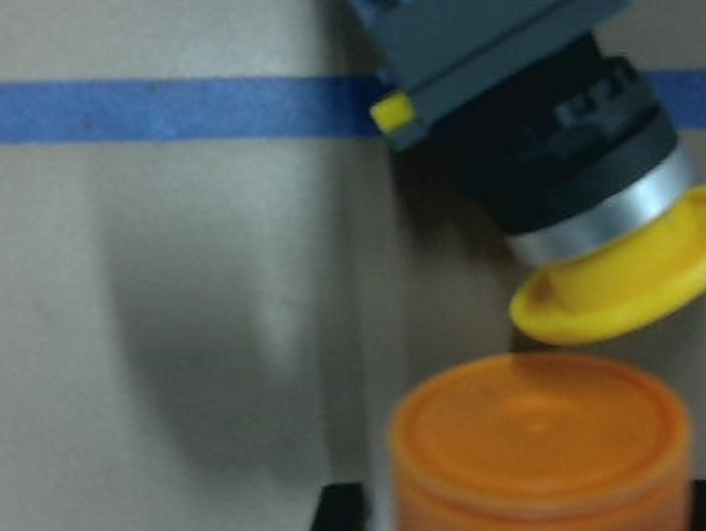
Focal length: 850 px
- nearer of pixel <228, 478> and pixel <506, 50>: pixel <506, 50>
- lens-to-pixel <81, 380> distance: 15.5 cm
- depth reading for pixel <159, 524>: 16.4 cm
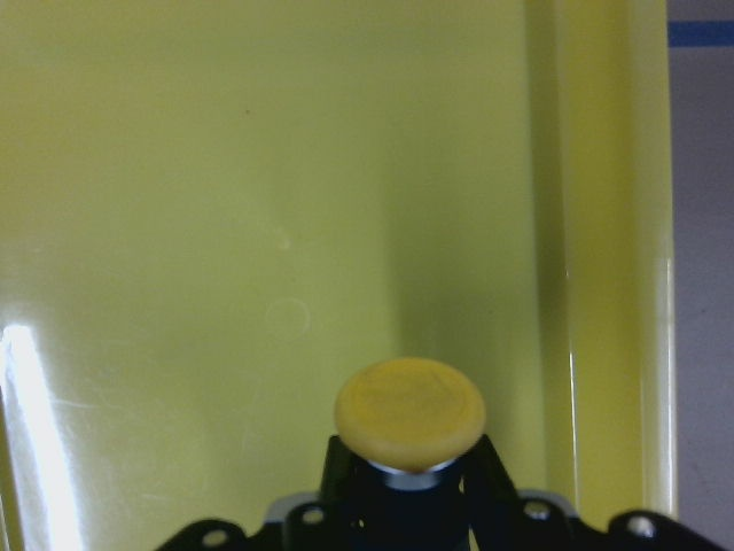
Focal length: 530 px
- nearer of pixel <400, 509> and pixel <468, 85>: pixel <400, 509>
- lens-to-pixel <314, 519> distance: 11.4 cm
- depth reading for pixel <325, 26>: 18.6 cm
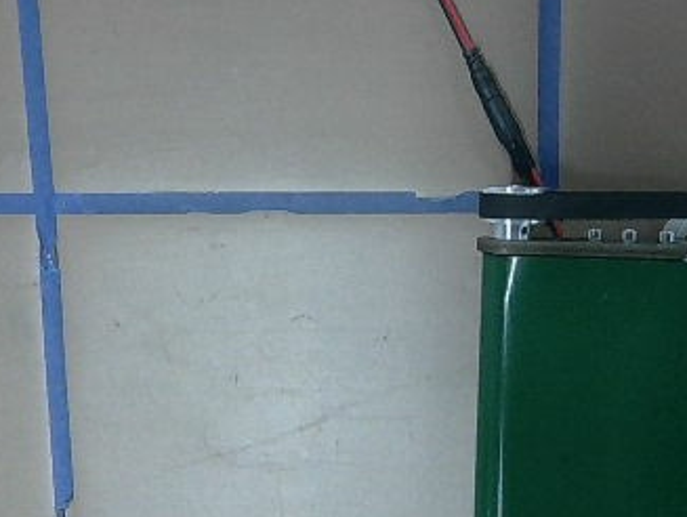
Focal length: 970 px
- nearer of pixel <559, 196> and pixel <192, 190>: pixel <559, 196>
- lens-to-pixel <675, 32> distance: 43.0 cm
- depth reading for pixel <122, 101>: 46.4 cm
